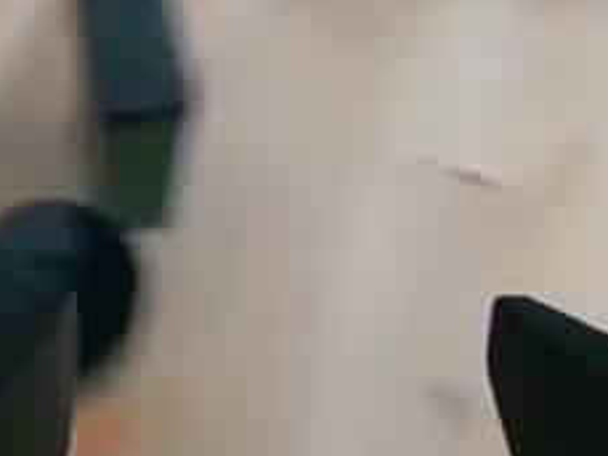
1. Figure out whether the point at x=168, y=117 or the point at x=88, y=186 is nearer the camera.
the point at x=168, y=117
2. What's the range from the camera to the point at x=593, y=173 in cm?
~37.5 cm
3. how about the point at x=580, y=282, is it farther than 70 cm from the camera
no
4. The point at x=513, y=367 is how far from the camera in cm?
~10.4 cm
